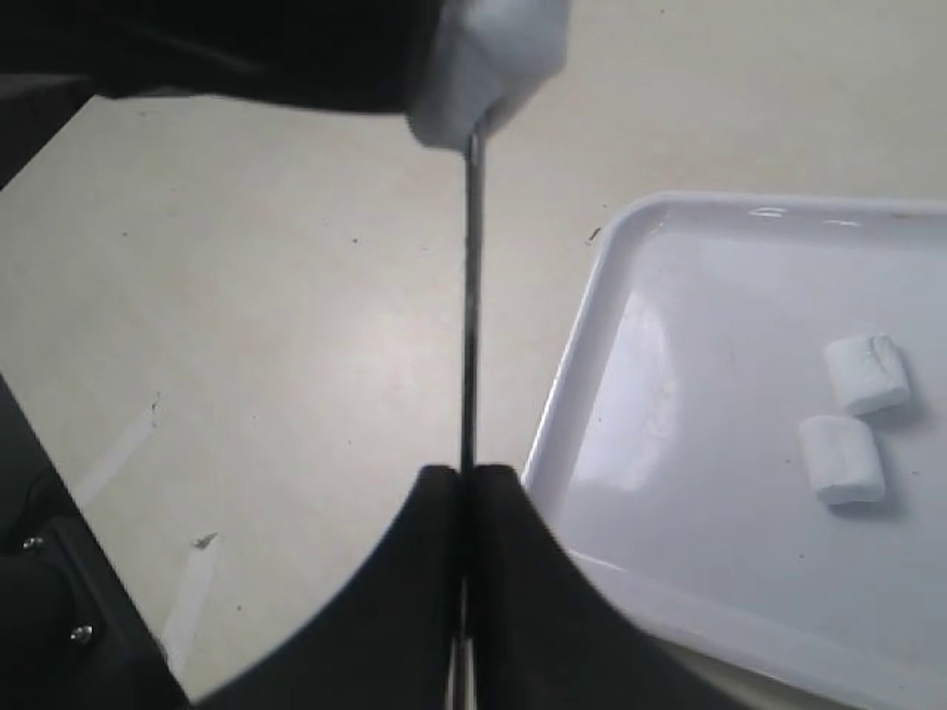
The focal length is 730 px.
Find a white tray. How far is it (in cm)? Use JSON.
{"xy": [666, 474], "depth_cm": 29.8}
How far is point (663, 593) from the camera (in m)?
0.276
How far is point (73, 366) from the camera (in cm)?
50.6
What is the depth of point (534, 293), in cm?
37.0
